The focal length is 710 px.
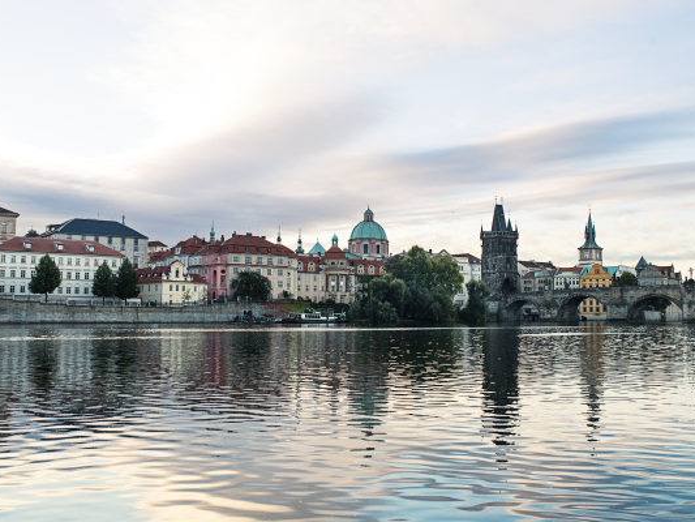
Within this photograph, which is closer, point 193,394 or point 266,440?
point 266,440

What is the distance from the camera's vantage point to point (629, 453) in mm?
15005

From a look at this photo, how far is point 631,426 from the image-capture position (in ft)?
60.3

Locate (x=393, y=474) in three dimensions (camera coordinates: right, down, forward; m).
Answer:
(0.84, 3.92, 13.09)

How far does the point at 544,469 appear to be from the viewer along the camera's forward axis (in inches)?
534

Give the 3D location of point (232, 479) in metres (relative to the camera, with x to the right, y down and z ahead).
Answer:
(-2.04, 3.88, 12.64)

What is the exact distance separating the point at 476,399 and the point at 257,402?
281 inches

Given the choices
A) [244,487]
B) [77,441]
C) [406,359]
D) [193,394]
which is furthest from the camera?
[406,359]

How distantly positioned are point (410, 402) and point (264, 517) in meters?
12.7

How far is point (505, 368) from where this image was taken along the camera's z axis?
3549cm

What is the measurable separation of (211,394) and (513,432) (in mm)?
11260

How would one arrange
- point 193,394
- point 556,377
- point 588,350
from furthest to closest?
point 588,350
point 556,377
point 193,394

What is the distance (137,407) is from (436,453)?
10.3 m

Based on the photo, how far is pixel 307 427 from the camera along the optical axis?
18005 mm

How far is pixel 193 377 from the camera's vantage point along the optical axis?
30.1 metres

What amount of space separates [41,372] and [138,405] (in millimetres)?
12466

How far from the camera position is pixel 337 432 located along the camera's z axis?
17294 millimetres

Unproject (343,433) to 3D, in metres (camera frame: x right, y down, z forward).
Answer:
(-0.09, 4.16, 17.14)

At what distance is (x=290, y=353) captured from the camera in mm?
47494

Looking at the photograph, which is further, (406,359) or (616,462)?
(406,359)

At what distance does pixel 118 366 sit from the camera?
35541 mm

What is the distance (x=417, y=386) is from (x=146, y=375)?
39.9 feet

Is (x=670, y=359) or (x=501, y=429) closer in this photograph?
(x=501, y=429)
